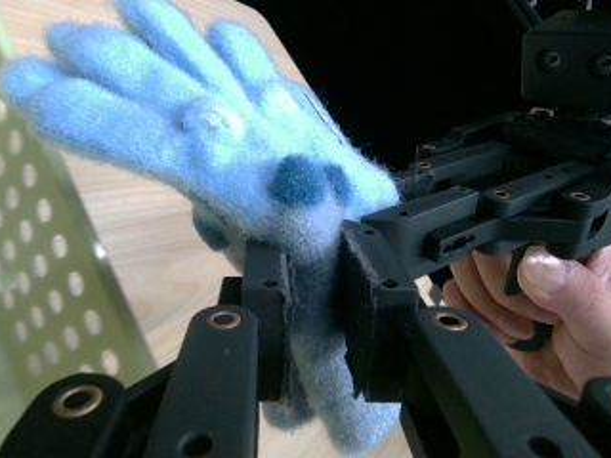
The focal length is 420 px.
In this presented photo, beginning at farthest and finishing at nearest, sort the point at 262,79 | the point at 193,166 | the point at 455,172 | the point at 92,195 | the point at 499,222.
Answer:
the point at 92,195, the point at 455,172, the point at 499,222, the point at 262,79, the point at 193,166

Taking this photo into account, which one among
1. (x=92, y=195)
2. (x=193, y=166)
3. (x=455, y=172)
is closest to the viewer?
(x=193, y=166)

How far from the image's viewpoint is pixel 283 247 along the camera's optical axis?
0.307 feet

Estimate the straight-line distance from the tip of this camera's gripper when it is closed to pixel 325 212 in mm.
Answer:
20

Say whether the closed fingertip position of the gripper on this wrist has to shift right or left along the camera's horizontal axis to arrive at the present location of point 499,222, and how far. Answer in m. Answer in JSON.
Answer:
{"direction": "right", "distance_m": 0.060}

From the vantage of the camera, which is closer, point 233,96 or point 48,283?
point 233,96

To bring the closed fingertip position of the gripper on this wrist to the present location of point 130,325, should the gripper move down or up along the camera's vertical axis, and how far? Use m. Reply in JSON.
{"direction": "down", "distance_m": 0.025}

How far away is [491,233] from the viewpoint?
0.137m

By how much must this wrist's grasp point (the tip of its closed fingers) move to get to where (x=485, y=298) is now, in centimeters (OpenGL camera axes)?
(8.4, -2.6, -8.9)

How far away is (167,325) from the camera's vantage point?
24.2cm

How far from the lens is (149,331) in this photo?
0.758 ft

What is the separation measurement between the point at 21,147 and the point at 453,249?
157 millimetres

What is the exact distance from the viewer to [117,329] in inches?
5.25

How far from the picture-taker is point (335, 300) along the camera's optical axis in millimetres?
95

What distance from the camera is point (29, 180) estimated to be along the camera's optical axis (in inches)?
5.82

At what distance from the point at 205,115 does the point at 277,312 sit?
1.80 inches

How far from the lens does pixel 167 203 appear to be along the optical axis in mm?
291

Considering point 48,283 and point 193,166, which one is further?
point 48,283

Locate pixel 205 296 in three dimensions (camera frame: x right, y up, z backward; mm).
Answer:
(-68, -46, -275)

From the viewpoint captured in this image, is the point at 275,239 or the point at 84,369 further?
the point at 84,369

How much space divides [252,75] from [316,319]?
0.066 metres

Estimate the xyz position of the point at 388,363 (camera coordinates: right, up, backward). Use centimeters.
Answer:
(1.4, -2.3, -7.3)

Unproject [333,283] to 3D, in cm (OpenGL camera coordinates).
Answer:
(0.6, -1.2, -9.6)

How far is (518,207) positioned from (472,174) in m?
0.041

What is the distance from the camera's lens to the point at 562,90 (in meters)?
0.175
